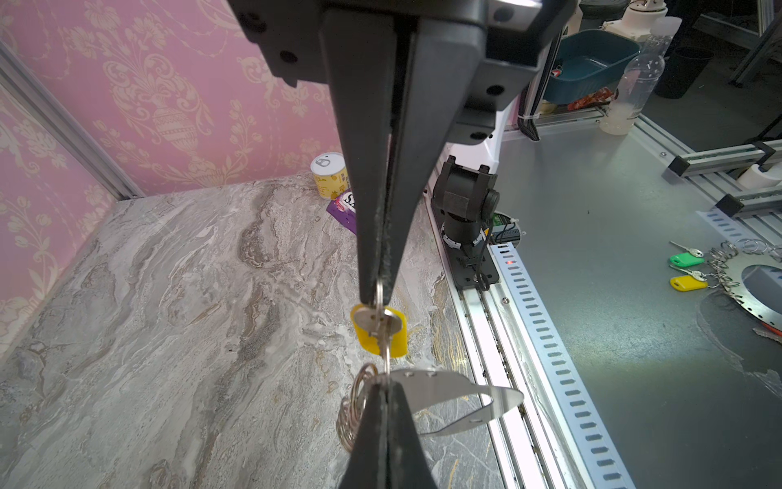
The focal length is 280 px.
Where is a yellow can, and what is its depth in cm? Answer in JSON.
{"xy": [327, 167], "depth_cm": 55.9}
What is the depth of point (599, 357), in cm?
35.9
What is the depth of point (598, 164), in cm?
58.5
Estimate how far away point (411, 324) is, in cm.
41.0
